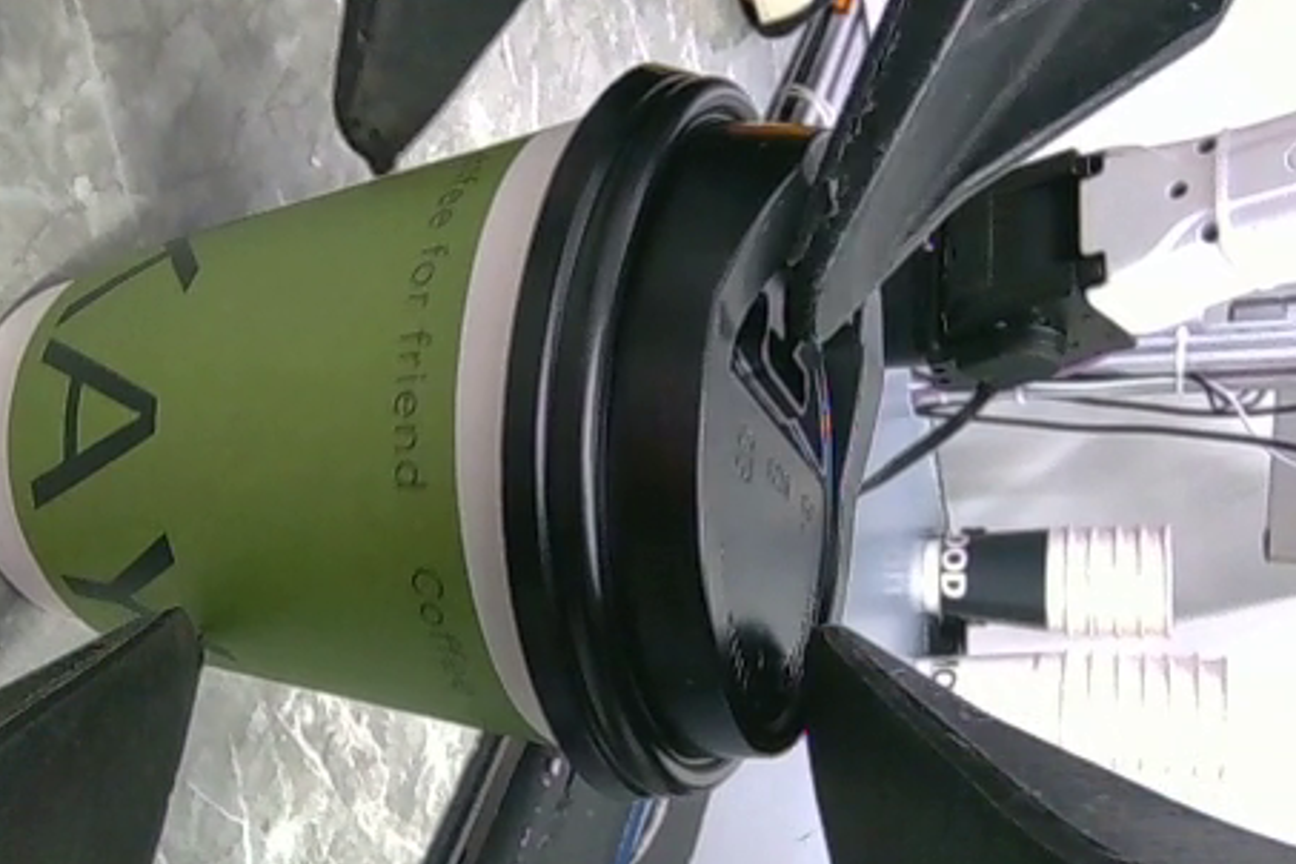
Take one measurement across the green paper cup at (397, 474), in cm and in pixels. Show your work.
Real size ~ 7.1 cm
Endpoints: (331, 690), (500, 146)
Size in the image = sqrt((500 - 331)**2 + (690 - 146)**2) = 570 px
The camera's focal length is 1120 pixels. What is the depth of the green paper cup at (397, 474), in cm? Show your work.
Depth = focal length * real size / size in the image = 1120 * 7.1 / 570 = 14.0 cm
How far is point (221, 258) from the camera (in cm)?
15.0
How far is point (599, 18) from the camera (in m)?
0.372
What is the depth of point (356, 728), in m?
0.257
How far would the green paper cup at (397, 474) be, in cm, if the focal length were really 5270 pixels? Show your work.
Depth = focal length * real size / size in the image = 5270 * 7.1 / 570 = 65.6 cm
